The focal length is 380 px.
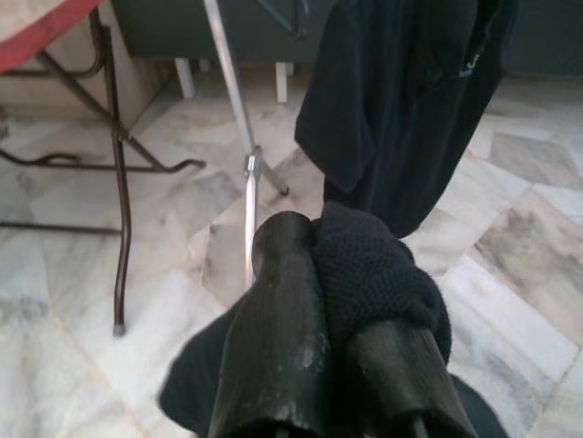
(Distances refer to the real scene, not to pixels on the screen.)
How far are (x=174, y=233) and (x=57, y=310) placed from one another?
13.09 inches

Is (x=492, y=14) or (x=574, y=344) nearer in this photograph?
(x=492, y=14)

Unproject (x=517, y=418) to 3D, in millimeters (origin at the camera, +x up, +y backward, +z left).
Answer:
(-382, -731, -433)

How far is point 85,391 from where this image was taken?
30.23 inches

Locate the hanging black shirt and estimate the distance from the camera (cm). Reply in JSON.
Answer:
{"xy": [401, 94], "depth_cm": 47.5}

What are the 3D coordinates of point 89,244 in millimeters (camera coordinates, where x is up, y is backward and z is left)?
(-69, -1036, 550)

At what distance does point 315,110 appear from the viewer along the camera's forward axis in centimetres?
45.2

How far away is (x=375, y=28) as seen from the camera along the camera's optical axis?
0.383 metres

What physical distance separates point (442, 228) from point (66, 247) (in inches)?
40.48

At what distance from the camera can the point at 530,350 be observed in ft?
2.694

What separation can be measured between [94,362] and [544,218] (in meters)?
1.198

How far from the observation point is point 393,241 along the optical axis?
8.4 cm

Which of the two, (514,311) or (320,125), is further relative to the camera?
(514,311)

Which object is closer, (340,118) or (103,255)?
(340,118)

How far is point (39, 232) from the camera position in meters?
1.070

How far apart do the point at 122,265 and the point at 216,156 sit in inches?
22.12

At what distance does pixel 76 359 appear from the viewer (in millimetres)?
815

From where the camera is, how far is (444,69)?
1.472ft
